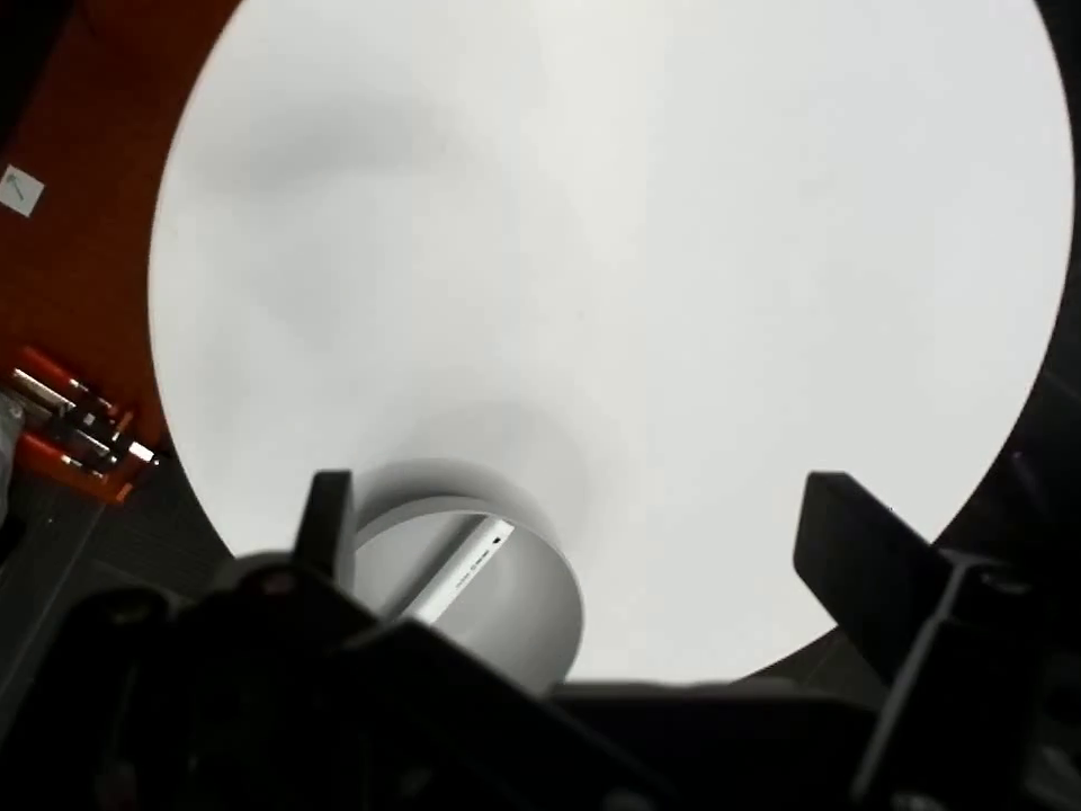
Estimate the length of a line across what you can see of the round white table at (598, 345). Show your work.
True size ~ 61.2 cm
Edge pixels: (151, 345), (1047, 345)
Size in the image = 1047 - 151 = 896 px
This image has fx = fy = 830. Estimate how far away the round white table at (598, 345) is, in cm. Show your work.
Depth = focal length * true size / size in the image = 830 * 61.2 / 896 = 56.7 cm
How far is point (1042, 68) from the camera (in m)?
0.53
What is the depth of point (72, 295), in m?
1.19
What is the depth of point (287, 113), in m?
0.46
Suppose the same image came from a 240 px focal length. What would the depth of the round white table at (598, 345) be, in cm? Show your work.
Depth = focal length * true size / size in the image = 240 * 61.2 / 896 = 16.4 cm
